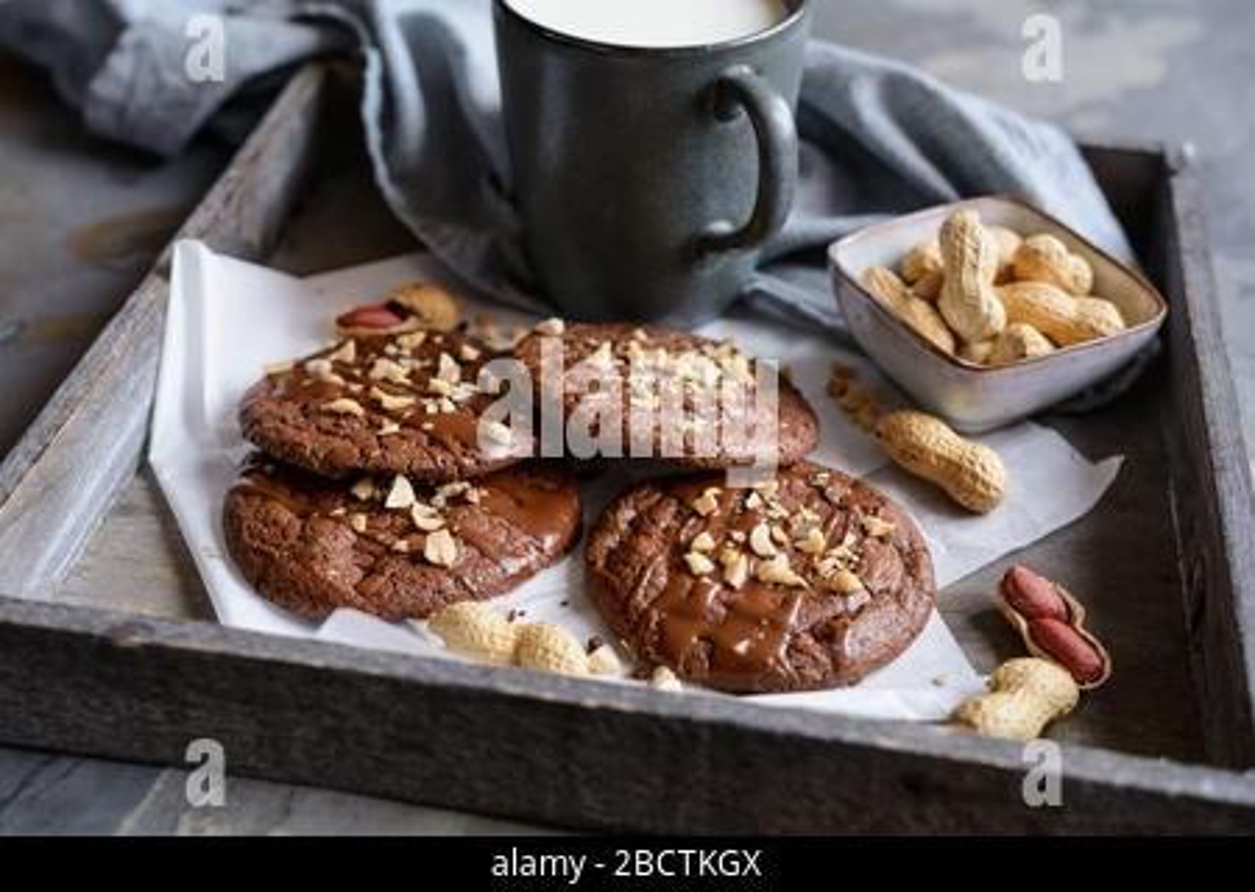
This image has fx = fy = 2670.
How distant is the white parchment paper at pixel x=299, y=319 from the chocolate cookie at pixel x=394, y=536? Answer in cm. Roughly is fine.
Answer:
It's about 12 cm.
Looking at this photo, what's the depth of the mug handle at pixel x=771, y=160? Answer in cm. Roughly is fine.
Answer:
The depth is 76 cm.
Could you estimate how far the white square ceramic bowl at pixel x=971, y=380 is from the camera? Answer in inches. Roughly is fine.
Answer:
Roughly 30 in.
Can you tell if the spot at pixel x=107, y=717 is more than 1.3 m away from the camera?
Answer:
nope
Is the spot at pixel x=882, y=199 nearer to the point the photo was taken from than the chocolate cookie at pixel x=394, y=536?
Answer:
nope
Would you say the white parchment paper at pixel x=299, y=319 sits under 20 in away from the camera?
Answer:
nope
